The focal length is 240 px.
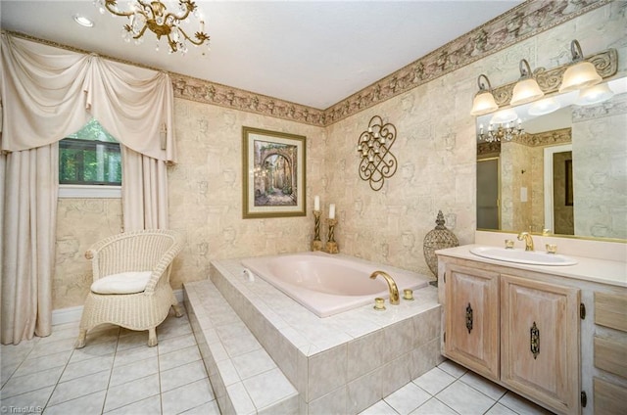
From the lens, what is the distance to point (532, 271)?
4.15 ft

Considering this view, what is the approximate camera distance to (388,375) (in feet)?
4.67

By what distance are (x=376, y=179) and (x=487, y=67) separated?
1.37 metres

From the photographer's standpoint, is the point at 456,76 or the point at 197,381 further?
the point at 456,76

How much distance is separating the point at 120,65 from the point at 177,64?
49 centimetres

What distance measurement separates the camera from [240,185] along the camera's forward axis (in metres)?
3.04

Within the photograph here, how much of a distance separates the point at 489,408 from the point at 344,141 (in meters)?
2.90

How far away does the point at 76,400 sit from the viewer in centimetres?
138

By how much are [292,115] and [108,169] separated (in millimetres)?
2204

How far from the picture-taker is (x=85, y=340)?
1.96 metres

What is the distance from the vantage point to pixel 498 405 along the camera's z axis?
1.37 meters

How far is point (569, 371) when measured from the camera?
115 cm

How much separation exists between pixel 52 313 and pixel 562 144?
4.19 meters

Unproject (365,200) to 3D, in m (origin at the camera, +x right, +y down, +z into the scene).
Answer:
(0.65, -0.09, 3.02)

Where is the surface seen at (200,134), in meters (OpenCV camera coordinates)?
(-1.30, -0.84, 2.78)

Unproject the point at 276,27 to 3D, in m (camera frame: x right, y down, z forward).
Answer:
(-0.29, -1.43, 1.92)

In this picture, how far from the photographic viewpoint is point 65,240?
7.28 feet

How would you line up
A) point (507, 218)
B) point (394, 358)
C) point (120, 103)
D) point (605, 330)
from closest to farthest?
1. point (605, 330)
2. point (394, 358)
3. point (507, 218)
4. point (120, 103)

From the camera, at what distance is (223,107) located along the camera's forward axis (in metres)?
2.91

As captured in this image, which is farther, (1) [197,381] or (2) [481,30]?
(2) [481,30]

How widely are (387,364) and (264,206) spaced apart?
230 cm

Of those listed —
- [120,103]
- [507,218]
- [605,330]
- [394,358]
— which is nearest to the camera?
[605,330]
